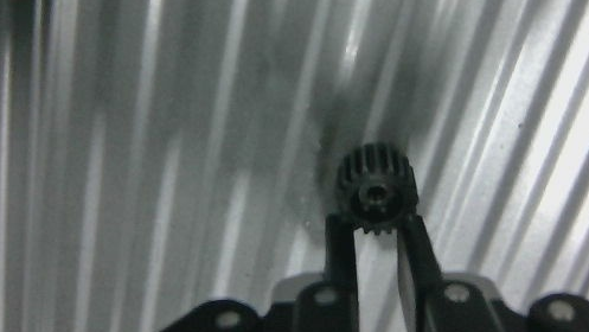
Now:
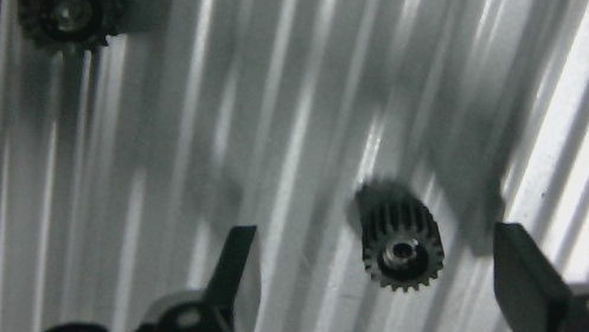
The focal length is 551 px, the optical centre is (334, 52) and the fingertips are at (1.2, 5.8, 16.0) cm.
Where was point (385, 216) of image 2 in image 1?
[361, 159]
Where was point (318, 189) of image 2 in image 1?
[290, 124]
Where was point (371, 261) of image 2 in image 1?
[344, 202]
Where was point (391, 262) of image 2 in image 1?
[365, 204]
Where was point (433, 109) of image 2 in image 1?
[408, 36]
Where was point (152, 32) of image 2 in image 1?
out of view
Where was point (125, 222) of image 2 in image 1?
[87, 158]
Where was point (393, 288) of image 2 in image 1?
[365, 230]
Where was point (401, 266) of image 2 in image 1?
[374, 208]
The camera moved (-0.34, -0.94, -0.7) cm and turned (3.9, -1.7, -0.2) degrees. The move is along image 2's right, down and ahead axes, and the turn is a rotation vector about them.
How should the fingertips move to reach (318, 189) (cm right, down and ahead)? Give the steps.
Same point in image 1: (290, 124)
Lens distortion: small
Corrected for the turn = (290, 124) rotated by (-3.9, 1.7, 0.2) degrees = (306, 162)
Shift in y = 162 − 189 = -27 px
Pixels from centre = 162 − 52 = 110 px
Depth = (focal length × move down − pixels from centre × move ahead) / shift = (551 × (-0.94) − 110 × (-0.7)) / (-27) = (-517.94 − (-77)) / (-27) = -440.94 / (-27) = 16.3 cm
Right of the camera = (x − centre x) × depth / focal length = (318 − 334) × 16.3 / 551 = -0.5 cm
Down from the camera = (y − centre y) × depth / focal length = (189 − 52) × 16.3 / 551 = 4.1 cm
Offset = (right, down, depth) − fingertips = (-0.5, 4.1, 16.3) − (1.2, 5.8, 16.0) = (-1.7, -1.7, 0.3) cm
Between the fingers? maybe
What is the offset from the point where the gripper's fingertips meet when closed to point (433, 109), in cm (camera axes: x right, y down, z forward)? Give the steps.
Same point in image 1: (408, 36)
Lens distortion: small
Corrected for the turn = (408, 36) rotated by (-3.9, 1.7, 0.2) degrees = (425, 74)
Shift in y = 74 − 109 = -35 px
Pixels from centre = 74 − 52 = 22 px
Depth = (focal length × move down − pixels from centre × move ahead) / shift = (551 × (-0.94) − 22 × (-0.7)) / (-35) = (-517.94 − (-15.4)) / (-35) = -502.54 / (-35) = 14.4 cm
Right of the camera = (x − centre x) × depth / focal length = (433 − 334) × 14.4 / 551 = 2.6 cm
Down from the camera = (y − centre y) × depth / focal length = (109 − 52) × 14.4 / 551 = 1.5 cm
Offset = (right, down, depth) − fingertips = (2.6, 1.5, 14.4) − (1.2, 5.8, 16.0) = (1.4, -4.3, -1.6) cm
Between the fingers? no
